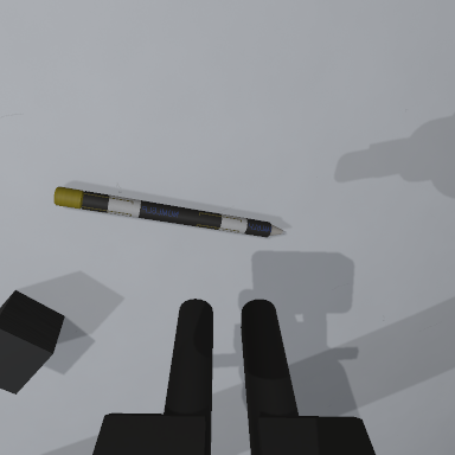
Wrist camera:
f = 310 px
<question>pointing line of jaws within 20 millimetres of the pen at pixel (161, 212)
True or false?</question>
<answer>false</answer>
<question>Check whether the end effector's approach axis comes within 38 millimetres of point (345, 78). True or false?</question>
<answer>false</answer>
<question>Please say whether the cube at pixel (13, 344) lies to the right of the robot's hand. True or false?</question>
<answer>false</answer>
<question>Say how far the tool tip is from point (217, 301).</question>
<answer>The fingertips are 114 millimetres from point (217, 301).</answer>
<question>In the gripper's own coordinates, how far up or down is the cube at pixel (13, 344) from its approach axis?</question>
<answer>Just 53 millimetres down.</answer>
